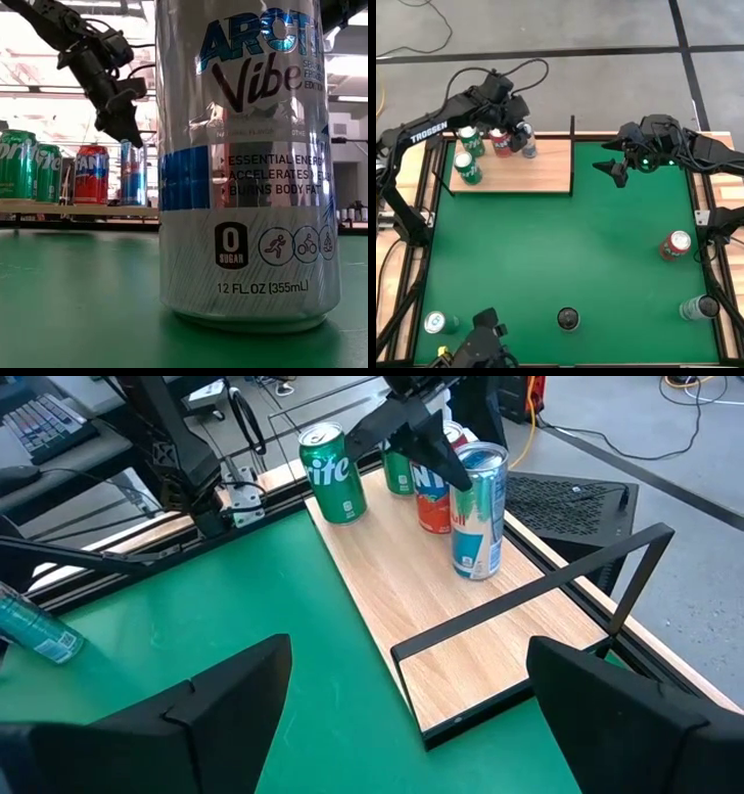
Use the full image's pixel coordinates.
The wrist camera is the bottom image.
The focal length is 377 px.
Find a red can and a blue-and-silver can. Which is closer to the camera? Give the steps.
Red can: at (432, 502), depth: about 43.5 cm
Blue-and-silver can: at (477, 513), depth: about 35.2 cm
Depths: 35.2 < 43.5
Closer: blue-and-silver can
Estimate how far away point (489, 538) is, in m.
0.373
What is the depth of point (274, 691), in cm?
9.3
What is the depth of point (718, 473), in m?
1.689
